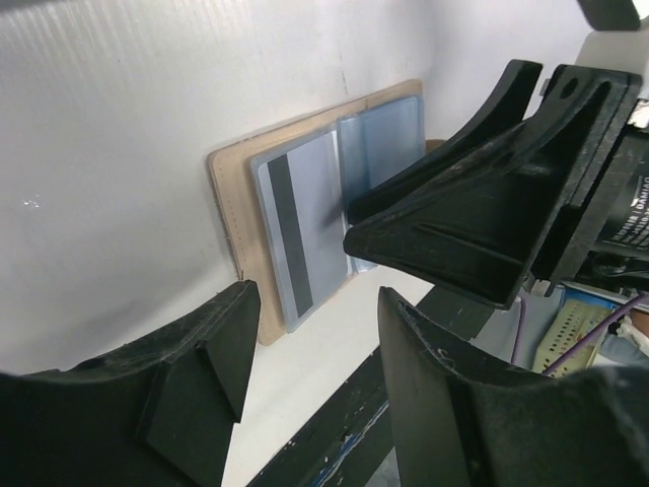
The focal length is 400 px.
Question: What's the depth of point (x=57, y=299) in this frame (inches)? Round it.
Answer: Around 5 inches

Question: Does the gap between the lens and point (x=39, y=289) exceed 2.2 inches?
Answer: Yep

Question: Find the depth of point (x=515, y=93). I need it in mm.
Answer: Around 192 millimetres

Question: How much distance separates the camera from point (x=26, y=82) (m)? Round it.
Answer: Around 0.11 metres

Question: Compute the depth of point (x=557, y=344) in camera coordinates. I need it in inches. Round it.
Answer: Around 28 inches

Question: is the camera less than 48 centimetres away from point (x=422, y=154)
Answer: Yep

